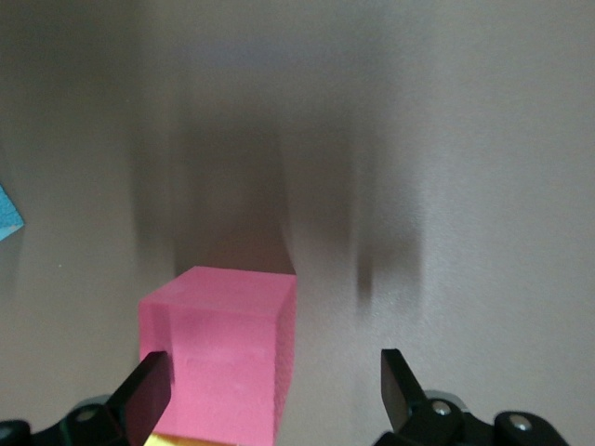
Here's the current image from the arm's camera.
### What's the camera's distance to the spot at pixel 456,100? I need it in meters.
I'd estimate 0.173 meters.

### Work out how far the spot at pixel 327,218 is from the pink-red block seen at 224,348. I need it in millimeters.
Around 84 millimeters, point to point.

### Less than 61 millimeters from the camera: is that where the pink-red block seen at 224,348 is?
no

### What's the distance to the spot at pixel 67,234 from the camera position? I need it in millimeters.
It's 213 millimeters away.

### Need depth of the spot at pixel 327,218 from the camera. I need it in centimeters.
Estimated at 19.1 centimeters.

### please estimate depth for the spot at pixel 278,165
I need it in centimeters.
The camera is 19.0 centimeters from the spot at pixel 278,165.

